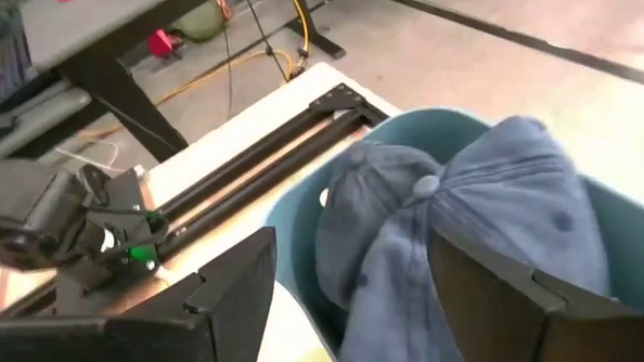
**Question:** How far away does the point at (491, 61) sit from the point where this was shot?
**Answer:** Depth: 175.2 cm.

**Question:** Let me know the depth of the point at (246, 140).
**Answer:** Roughly 52.0 cm from the viewpoint.

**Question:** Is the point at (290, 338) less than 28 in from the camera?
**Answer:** Yes.

